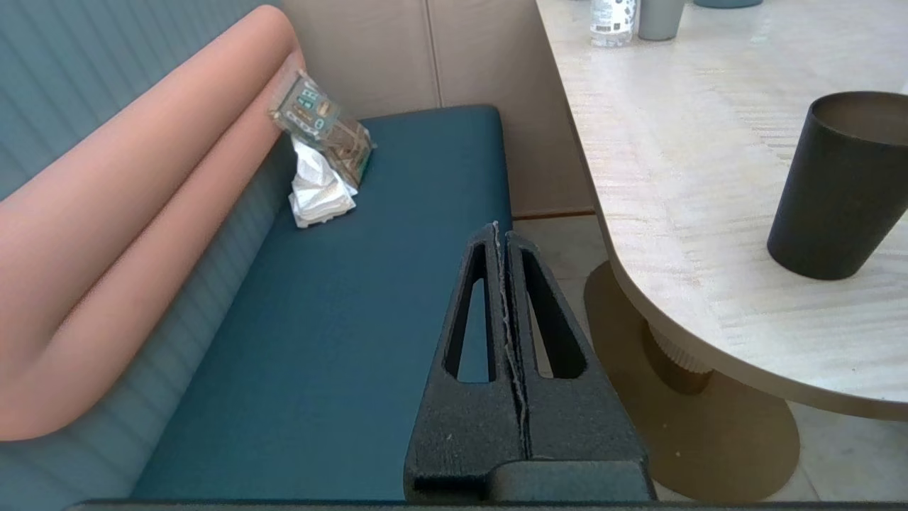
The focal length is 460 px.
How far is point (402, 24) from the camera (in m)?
1.31
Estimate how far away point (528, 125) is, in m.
1.51
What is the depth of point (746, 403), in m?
1.05
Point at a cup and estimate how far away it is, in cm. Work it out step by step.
Location: (840, 186)
Edges: (820, 279), (878, 92)
Size in pixels = √((878 − 820)² + (279 − 92)²) = 196 px
Physical size ≈ 13.1 cm
Distance from the camera = focal length × physical size / size in pixels = 460 × 13.1 / 196 = 30.7 cm
